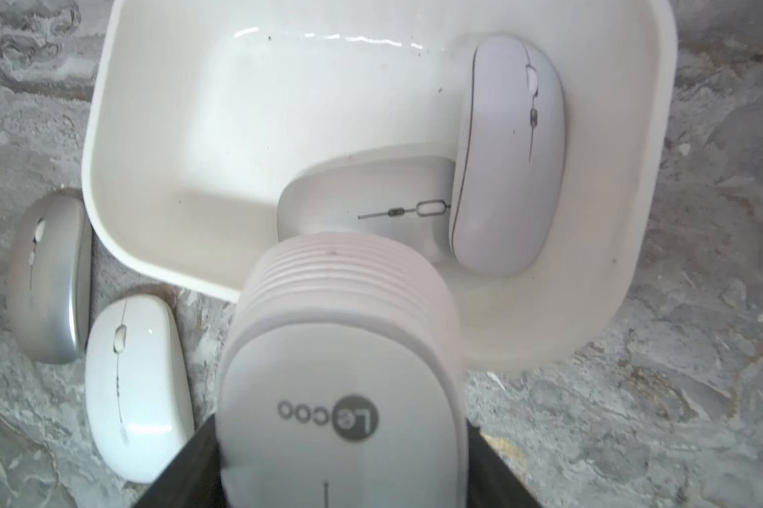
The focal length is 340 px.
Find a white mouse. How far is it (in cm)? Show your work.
Position in the image: (508, 175)
Opposite edges: (495, 275), (524, 42)
Size in the image = sqrt((524 - 495)**2 + (275 - 42)**2) = 235 px
Actual size ~ 11.4 cm
Depth = focal length * actual size / size in the image = 340 * 11.4 / 235 = 16.5 cm
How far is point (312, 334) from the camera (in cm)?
7.0
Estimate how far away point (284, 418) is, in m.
0.072
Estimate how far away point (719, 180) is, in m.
0.173
